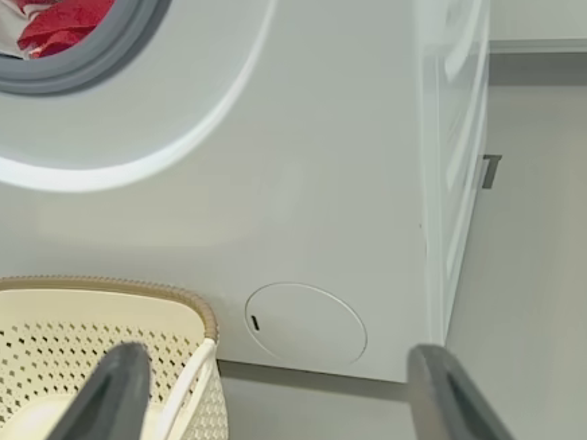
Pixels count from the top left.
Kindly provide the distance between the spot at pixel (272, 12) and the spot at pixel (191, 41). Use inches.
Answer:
Approximately 2.8 inches.
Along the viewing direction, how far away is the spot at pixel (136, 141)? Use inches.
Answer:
Approximately 21.2 inches.
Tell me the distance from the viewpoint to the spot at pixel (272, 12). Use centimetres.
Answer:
The depth is 43.8 centimetres.
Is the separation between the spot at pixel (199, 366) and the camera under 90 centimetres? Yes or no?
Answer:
Yes.
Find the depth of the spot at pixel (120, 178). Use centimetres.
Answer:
Looks like 55.0 centimetres.
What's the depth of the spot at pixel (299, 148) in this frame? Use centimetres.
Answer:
Maybe 48.5 centimetres.
